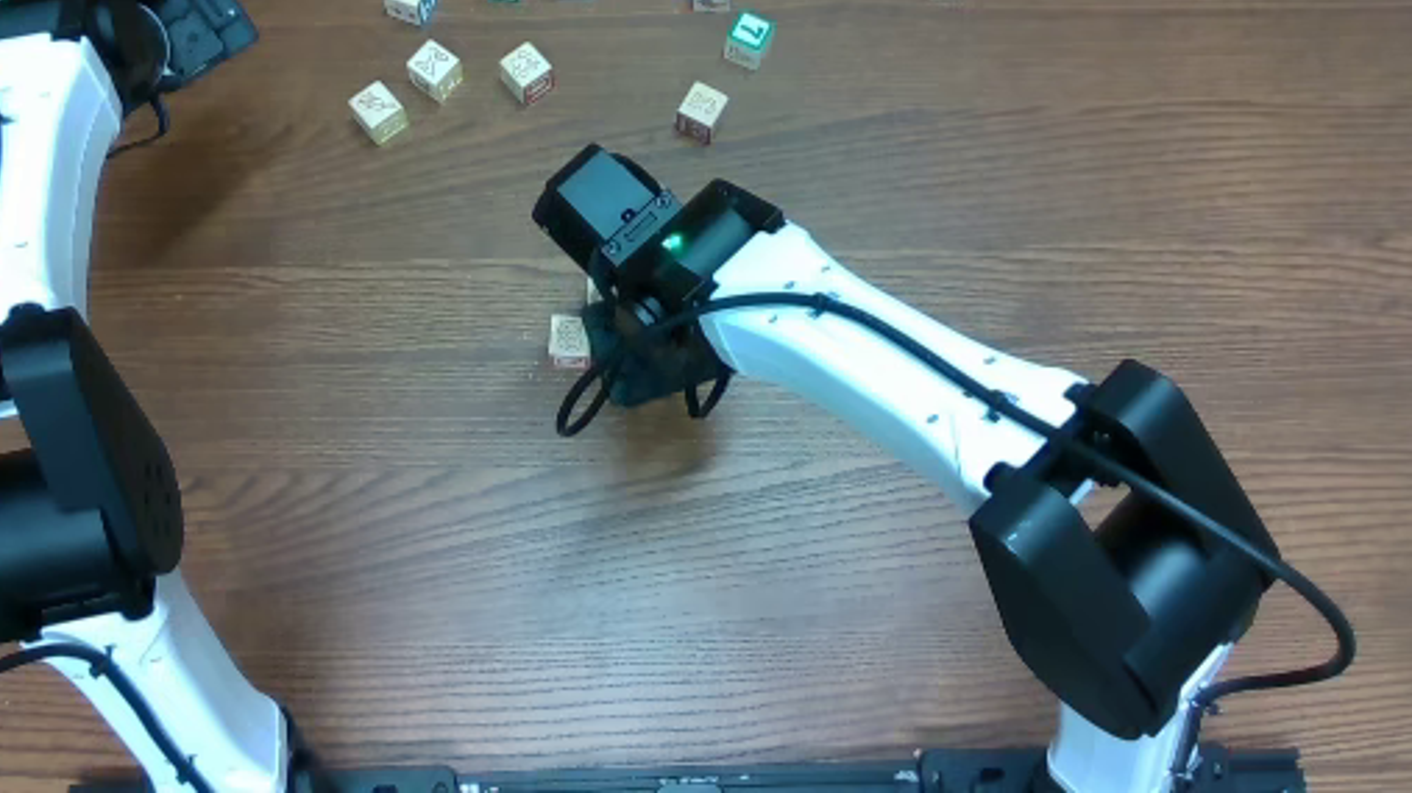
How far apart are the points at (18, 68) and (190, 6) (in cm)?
22.6
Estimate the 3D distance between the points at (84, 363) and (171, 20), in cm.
37.5
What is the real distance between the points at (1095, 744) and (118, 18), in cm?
59.0
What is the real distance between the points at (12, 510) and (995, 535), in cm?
37.2
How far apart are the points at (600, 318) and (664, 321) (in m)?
0.178
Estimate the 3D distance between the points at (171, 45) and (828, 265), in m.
0.444
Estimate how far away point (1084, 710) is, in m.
0.512
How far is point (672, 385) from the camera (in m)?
0.781
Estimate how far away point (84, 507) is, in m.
0.495
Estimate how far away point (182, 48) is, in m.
0.790
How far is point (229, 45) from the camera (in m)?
0.813
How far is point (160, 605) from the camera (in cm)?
54.8
